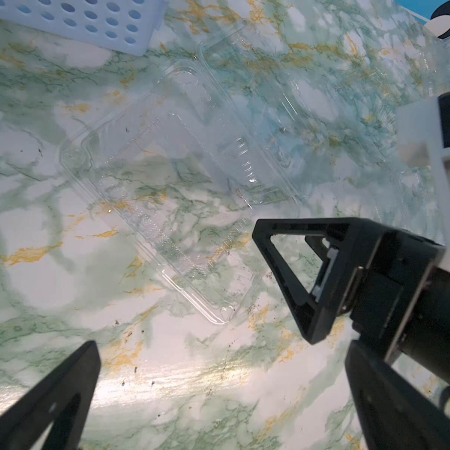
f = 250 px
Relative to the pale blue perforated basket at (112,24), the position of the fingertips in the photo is lower.
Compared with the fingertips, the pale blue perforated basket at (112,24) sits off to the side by 84 millimeters to the left.
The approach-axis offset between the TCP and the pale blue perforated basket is 178 millimeters.
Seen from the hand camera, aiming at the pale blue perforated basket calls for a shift up.
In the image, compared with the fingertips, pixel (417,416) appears lower.
